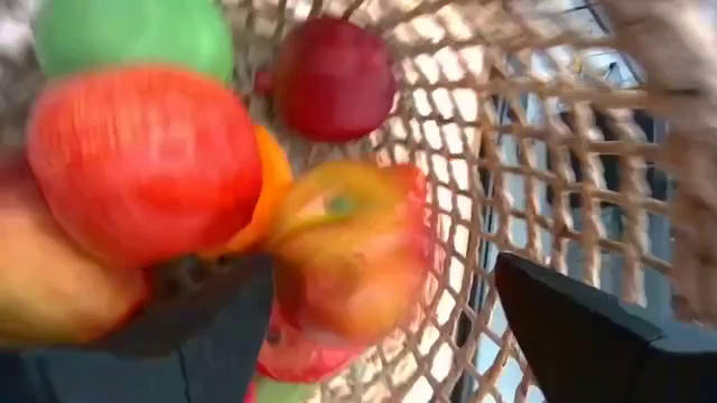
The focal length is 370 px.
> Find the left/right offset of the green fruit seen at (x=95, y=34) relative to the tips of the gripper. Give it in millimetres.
About 117 mm left.
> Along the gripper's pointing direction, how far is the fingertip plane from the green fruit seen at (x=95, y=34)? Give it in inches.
About 2.6 in.
